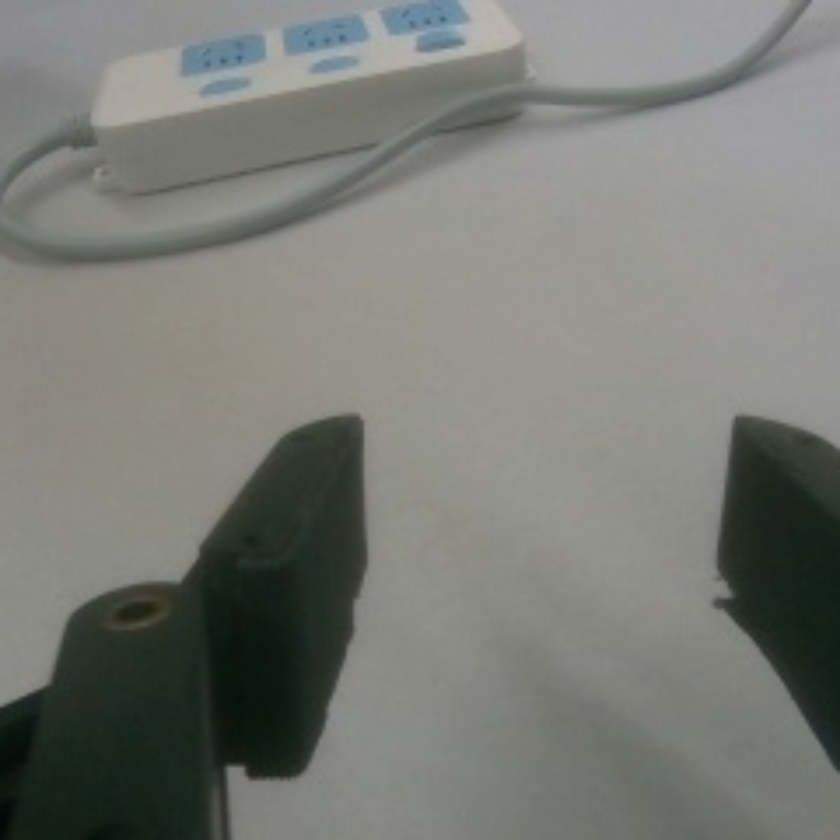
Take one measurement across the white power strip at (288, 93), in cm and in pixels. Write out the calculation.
Physical size ≈ 16.0 cm
Endpoints: (97, 132), (522, 47)
Size in the image = √((522 - 97)² + (132 - 47)²) = 433 px
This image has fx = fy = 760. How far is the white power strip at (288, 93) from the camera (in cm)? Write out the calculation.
Depth = focal length × physical size / size in the image = 760 × 16.0 / 433 = 28.1 cm
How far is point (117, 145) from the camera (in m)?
0.28
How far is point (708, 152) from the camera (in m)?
0.28
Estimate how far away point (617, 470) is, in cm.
18.2
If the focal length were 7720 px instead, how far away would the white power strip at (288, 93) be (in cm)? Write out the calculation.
Depth = focal length × physical size / size in the image = 7720 × 16.0 / 433 = 285.3 cm
